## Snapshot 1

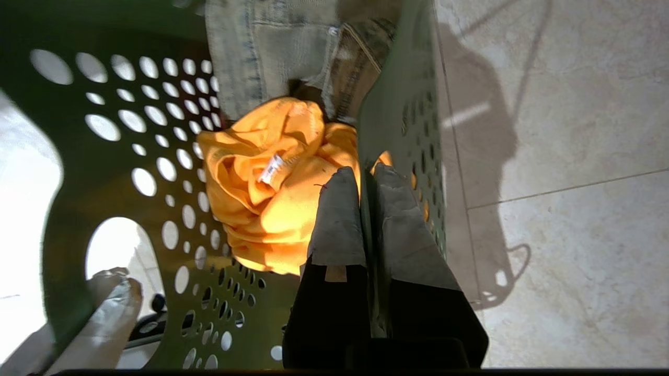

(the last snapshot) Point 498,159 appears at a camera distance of 24.0 inches.
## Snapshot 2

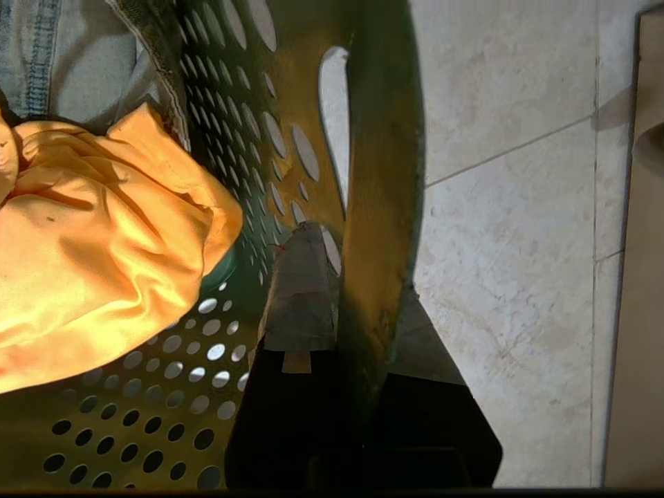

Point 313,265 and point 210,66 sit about 4.5 inches from each other.
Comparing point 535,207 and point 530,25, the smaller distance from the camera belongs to point 530,25.
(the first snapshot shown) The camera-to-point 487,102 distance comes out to 23.0 inches.
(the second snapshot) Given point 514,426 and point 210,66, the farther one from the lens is point 514,426.
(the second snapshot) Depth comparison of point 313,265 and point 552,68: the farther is point 552,68.
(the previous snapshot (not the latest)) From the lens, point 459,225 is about 25.8 inches away.
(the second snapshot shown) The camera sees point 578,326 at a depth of 26.3 inches.
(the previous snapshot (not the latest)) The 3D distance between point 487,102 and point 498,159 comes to 4.1 inches.
